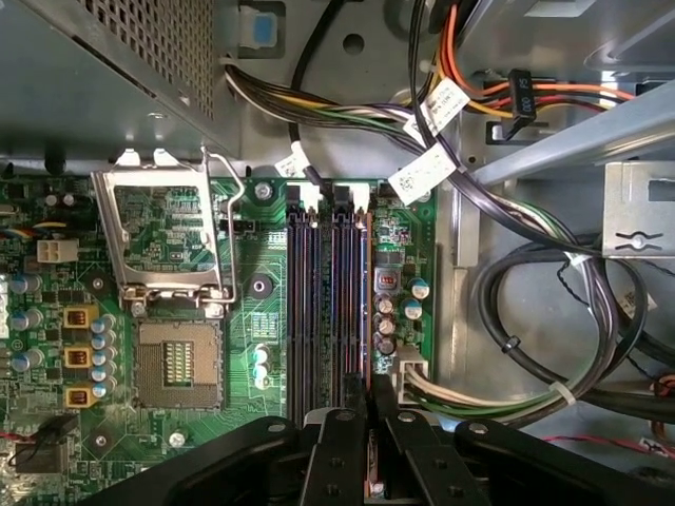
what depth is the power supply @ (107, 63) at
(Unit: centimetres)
8.5 cm

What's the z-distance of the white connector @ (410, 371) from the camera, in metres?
0.170 m

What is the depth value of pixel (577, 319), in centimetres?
20.4 cm

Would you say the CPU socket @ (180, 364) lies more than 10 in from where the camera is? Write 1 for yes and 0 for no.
0

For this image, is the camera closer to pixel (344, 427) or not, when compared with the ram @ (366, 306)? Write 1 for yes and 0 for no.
1

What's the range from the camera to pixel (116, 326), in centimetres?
19.3 cm

